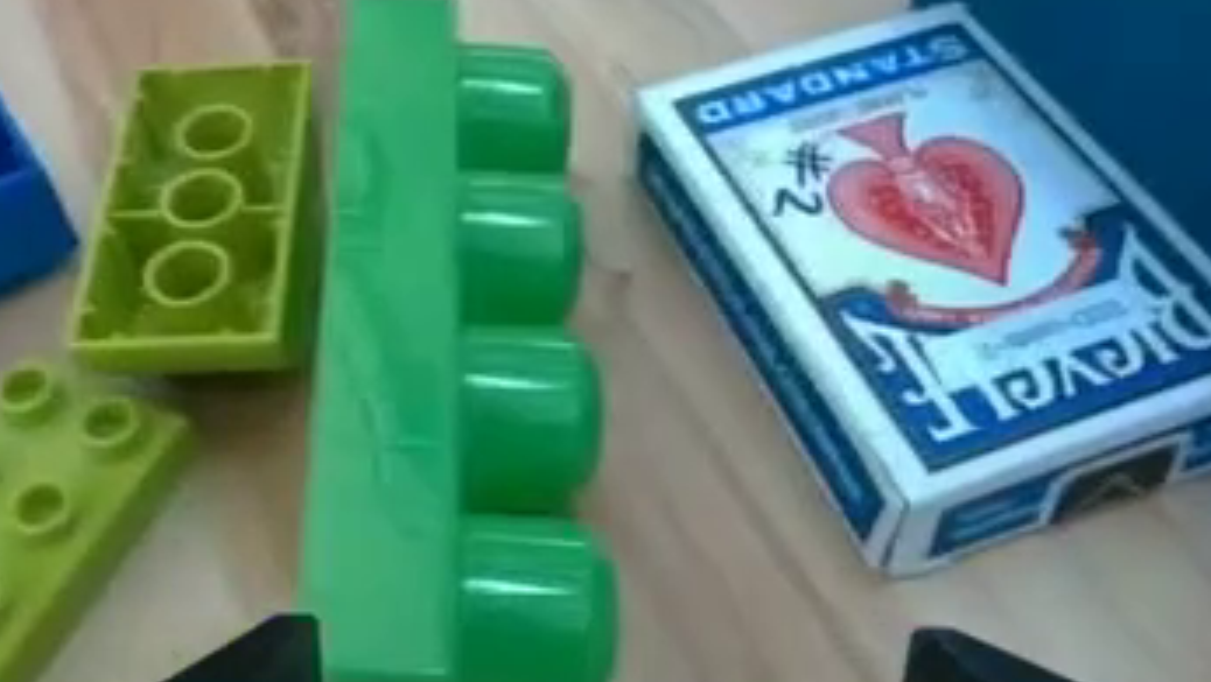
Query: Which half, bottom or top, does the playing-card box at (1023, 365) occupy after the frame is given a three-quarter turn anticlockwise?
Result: bottom
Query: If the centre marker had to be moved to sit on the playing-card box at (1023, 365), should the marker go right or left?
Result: right
